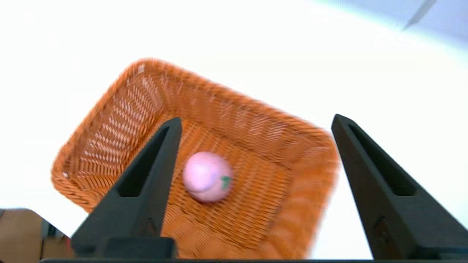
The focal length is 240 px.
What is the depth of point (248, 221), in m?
0.291
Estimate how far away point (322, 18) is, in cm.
44.0
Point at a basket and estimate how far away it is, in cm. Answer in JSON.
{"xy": [259, 225], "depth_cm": 28.8}
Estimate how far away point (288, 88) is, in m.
0.378
